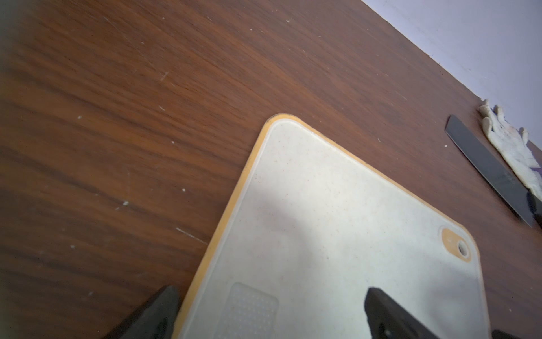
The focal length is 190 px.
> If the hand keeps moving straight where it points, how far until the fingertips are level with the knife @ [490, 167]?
Something like 21.5 cm.
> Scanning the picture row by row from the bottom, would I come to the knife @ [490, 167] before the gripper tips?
No.
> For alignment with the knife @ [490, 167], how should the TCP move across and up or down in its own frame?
Move the gripper 34.6 cm to the right and 2.7 cm down.
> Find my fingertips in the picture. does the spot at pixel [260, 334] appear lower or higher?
In the picture, the spot at pixel [260, 334] appears lower than the fingertips.
